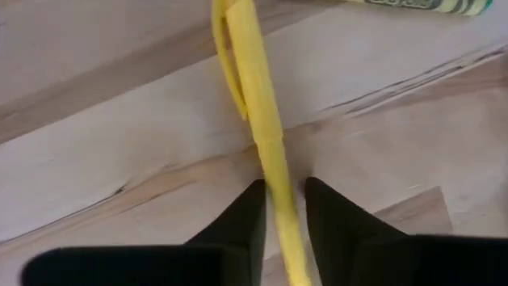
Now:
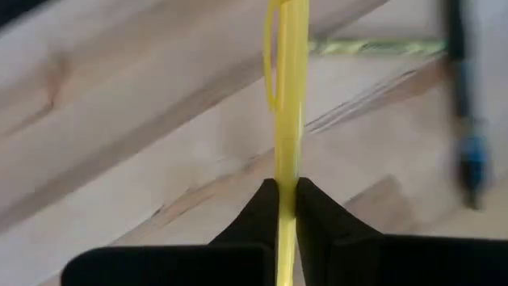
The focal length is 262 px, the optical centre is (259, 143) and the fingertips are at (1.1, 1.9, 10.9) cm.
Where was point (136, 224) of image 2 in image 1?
[87, 201]
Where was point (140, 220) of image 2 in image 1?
[94, 199]
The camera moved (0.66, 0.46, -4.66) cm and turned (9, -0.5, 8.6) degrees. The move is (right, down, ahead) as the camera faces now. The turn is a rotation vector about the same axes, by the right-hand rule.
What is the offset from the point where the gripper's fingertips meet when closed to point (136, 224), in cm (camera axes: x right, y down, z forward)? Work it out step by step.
In image 1: (87, 201)
Lens distortion: small
Without the rotation = (87, 201) rotated by (-9, 0.5, -8.6) degrees = (95, 272)
Shift in y = 272 - 224 = 48 px
Pixels from centre = 272 - 143 = 129 px
Depth = (focal length * move down - pixels from centre * move ahead) / shift = (262 * 0.46 - 129 * (-4.66)) / 48 = (120.52 - (-601.14)) / 48 = 721.66 / 48 = 15.0 cm
Right of the camera = (x - centre x) * depth / focal length = (136 - 259) * 15.0 / 262 = -7.0 cm
Down from the camera = (y - centre y) * depth / focal length = (224 - 143) * 15.0 / 262 = 4.6 cm
Offset = (right, down, depth) - fingertips = (-7.0, 4.6, 15.0) - (1.1, 1.9, 10.9) = (-8.1, 2.7, 4.1) cm
Between the fingers? no
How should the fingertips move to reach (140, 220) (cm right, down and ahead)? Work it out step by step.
In image 1: (94, 199)
Lens distortion: small
Without the rotation = (94, 199) rotated by (-9, 0.5, -8.6) degrees = (102, 269)
Shift in y = 269 - 220 = 49 px
Pixels from centre = 269 - 143 = 126 px
Depth = (focal length * move down - pixels from centre * move ahead) / shift = (262 * 0.46 - 126 * (-4.66)) / 49 = (120.52 - (-587.16)) / 49 = 707.68 / 49 = 14.4 cm
Right of the camera = (x - centre x) * depth / focal length = (140 - 259) * 14.4 / 262 = -6.5 cm
Down from the camera = (y - centre y) * depth / focal length = (220 - 143) * 14.4 / 262 = 4.2 cm
Offset = (right, down, depth) - fingertips = (-6.5, 4.2, 14.4) - (1.1, 1.9, 10.9) = (-7.6, 2.3, 3.5) cm
Between the fingers? no
